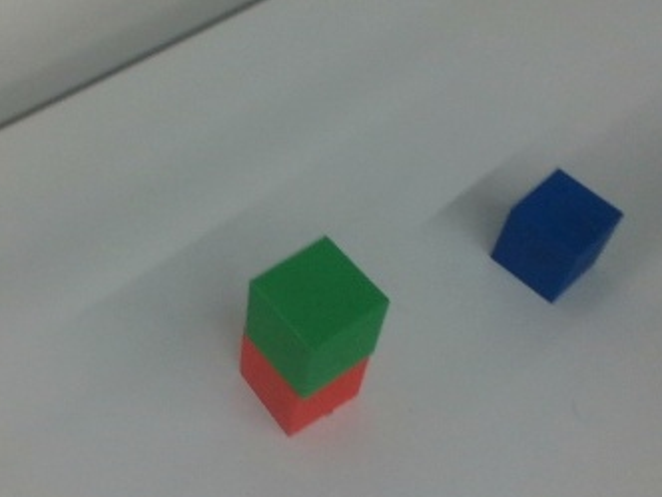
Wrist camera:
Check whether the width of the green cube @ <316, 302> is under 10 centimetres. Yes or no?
yes
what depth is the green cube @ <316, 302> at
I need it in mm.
Estimated at 438 millimetres.
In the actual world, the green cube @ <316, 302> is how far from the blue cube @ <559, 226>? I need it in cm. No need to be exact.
Close to 19 centimetres.
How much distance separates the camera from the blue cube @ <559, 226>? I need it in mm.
Somewhere near 542 millimetres.
